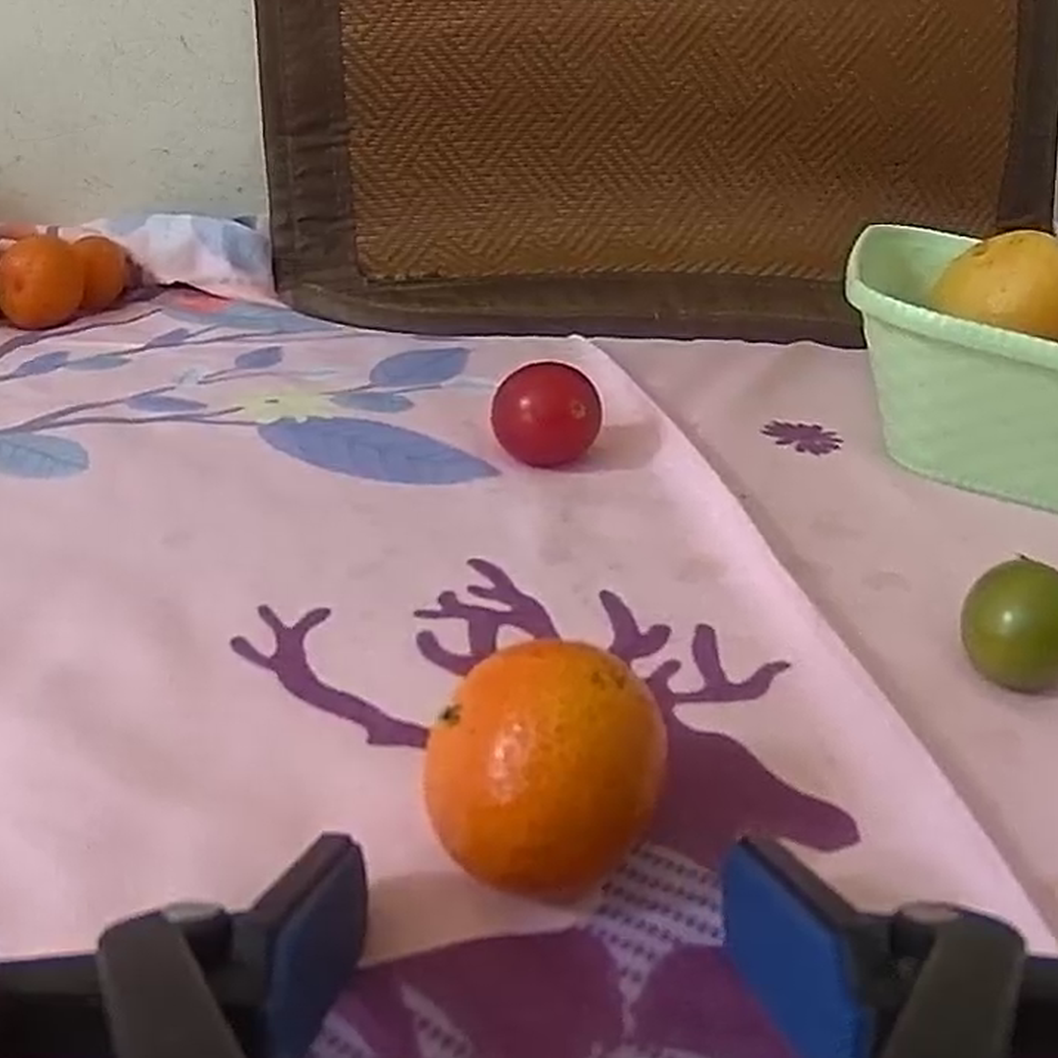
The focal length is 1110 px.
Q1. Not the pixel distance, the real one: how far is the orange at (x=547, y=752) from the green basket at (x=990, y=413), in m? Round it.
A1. 0.21

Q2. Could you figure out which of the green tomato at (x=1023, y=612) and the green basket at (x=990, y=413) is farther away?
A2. green basket

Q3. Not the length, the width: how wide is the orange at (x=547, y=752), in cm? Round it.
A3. 3

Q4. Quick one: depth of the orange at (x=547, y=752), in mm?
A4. 151

